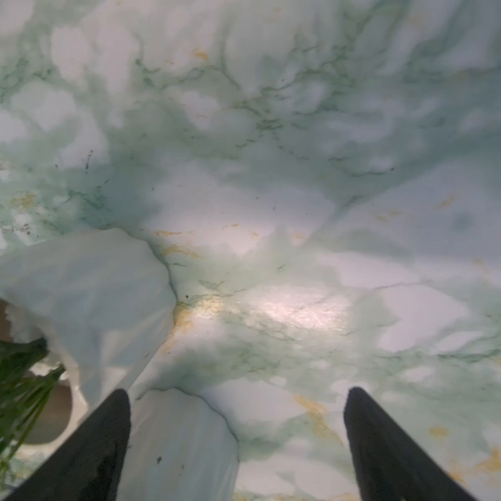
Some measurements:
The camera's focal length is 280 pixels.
To center the white ribbed pot at (82, 289) on the tool axis, the gripper moves 0.068 m to the left and 0.014 m up.
To be level with the white ribbed pot at (82, 289), the gripper must still advance 0.043 m.
